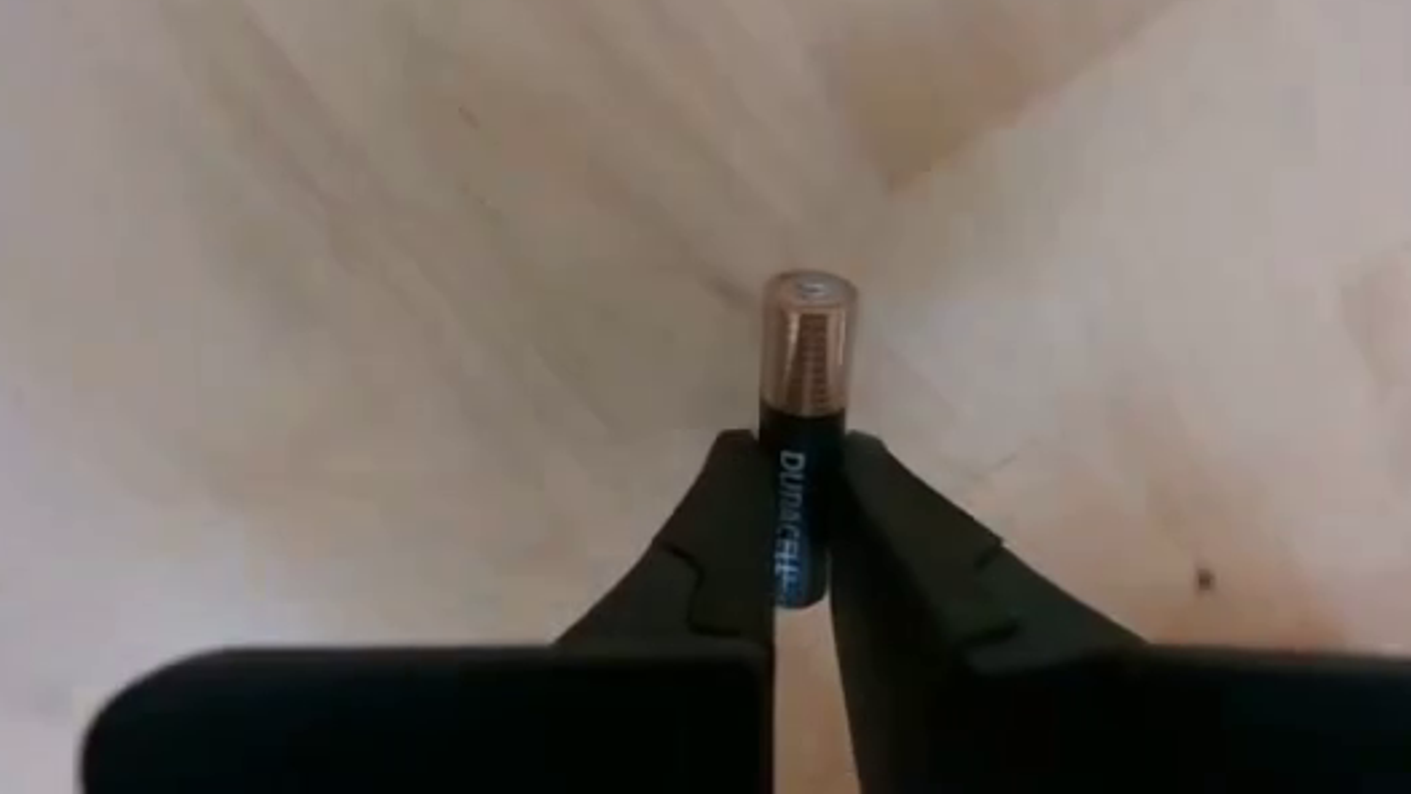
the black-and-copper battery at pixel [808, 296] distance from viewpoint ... 0.095 metres
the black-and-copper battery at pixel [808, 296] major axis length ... 0.037 metres
